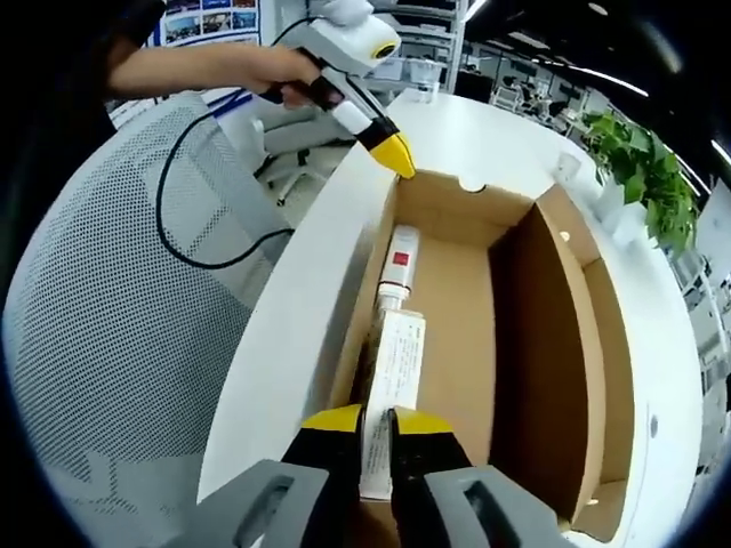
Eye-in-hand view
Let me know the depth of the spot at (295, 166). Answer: 161.5 cm.
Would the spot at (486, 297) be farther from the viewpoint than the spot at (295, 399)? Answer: Yes.
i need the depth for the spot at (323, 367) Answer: 19.7 cm.
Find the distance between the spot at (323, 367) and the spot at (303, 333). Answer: 3.7 cm.
